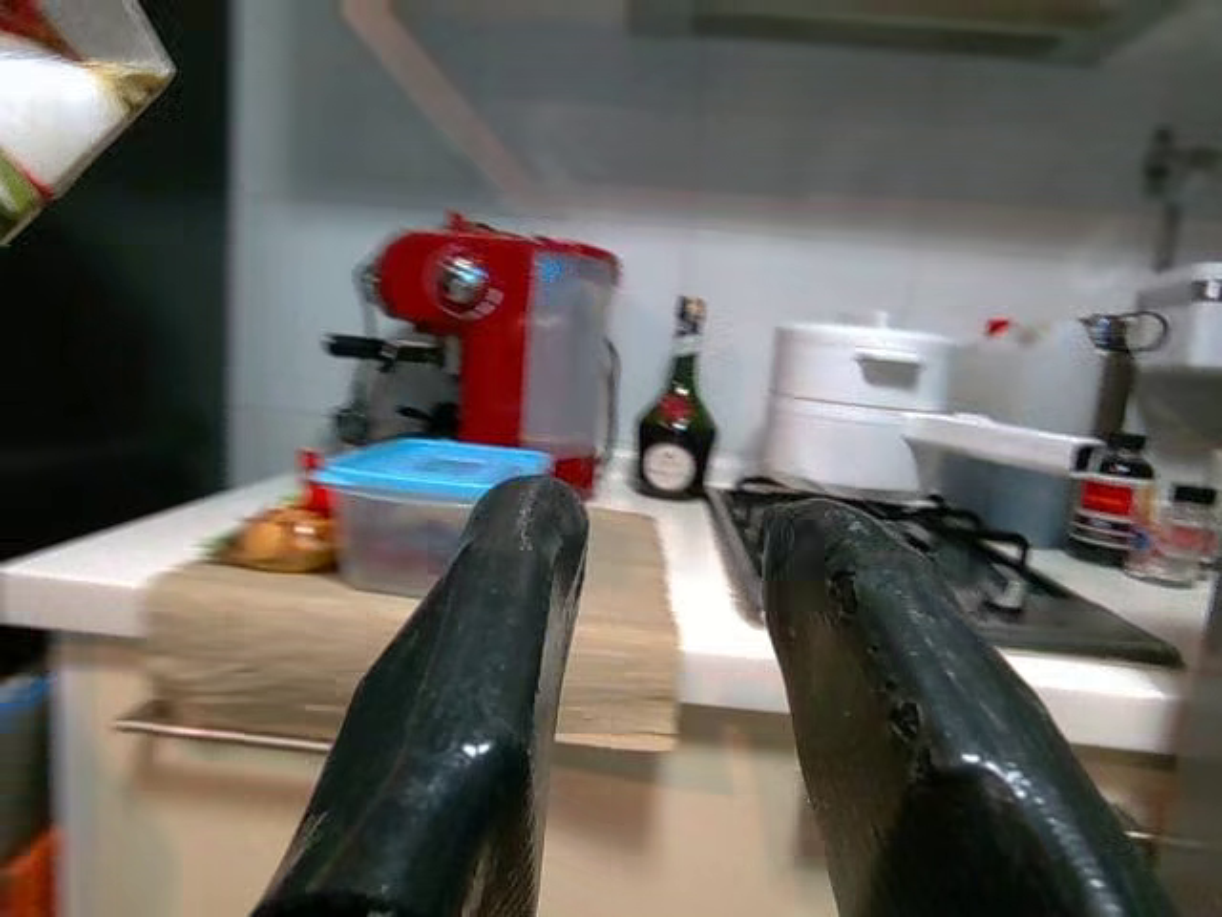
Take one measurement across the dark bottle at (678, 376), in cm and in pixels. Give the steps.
Physical size ≈ 23.9 cm
Endpoints: (674, 498), (681, 299)
Size in the image = √((681 − 674)² + (498 − 299)²) = 199 px
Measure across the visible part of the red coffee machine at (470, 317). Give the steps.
Physical size ≈ 28.4 cm
Endpoints: (368, 273), (606, 377)
Size in the image = √((606 − 368)² + (377 − 273)²) = 260 px
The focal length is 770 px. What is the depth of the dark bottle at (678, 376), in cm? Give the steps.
Distance from the camera = focal length × physical size ÷ size in the image = 770 × 23.9 ÷ 199 = 92.5 cm
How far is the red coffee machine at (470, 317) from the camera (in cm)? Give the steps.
Distance from the camera = focal length × physical size ÷ size in the image = 770 × 28.4 ÷ 260 = 84.1 cm
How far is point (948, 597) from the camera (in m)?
0.073
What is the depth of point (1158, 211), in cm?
97.1
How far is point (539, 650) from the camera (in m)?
0.065
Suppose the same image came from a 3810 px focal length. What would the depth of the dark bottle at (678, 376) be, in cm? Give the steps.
Distance from the camera = focal length × physical size ÷ size in the image = 3810 × 23.9 ÷ 199 = 457.6 cm
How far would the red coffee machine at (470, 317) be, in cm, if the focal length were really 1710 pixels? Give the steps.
Distance from the camera = focal length × physical size ÷ size in the image = 1710 × 28.4 ÷ 260 = 186.8 cm
